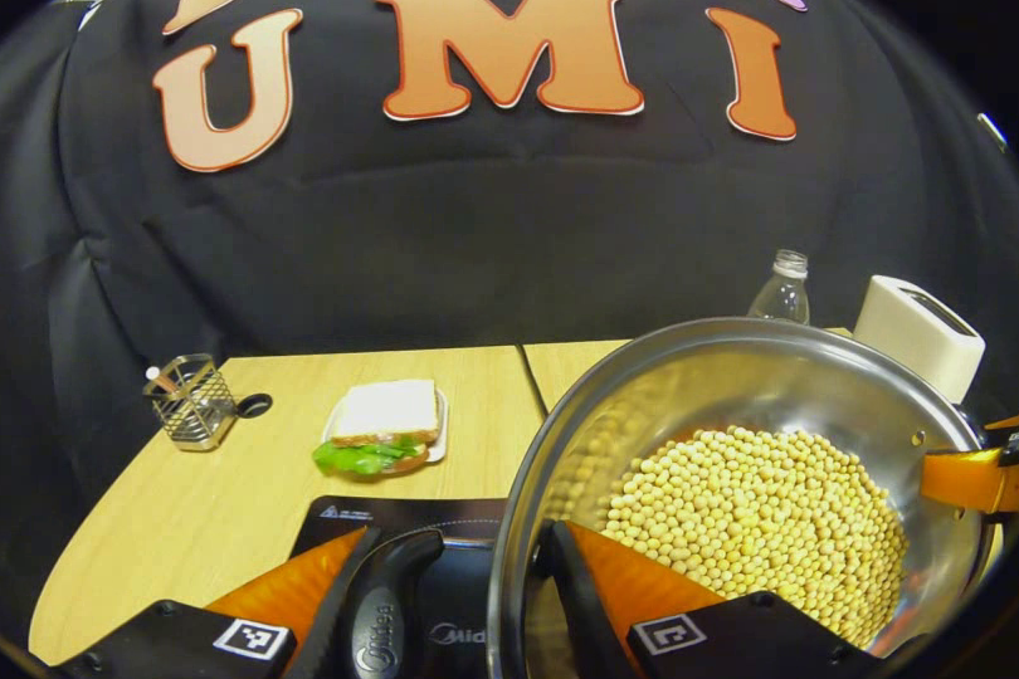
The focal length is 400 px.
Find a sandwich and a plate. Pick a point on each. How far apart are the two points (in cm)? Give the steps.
Sandwich: at (384, 430), depth ≈ 37.9 cm
Plate: at (439, 443), depth ≈ 40.2 cm
Difference across the image ≈ 5.7 cm
Depth difference = 40.2 − 37.9 = 2.3 cm
Total distance = √(difference across the image² + depth difference²) = √(5.7² + 2.3²) = 6.1 cm
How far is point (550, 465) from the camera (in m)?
0.132
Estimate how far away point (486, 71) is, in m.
0.402
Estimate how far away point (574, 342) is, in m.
0.638
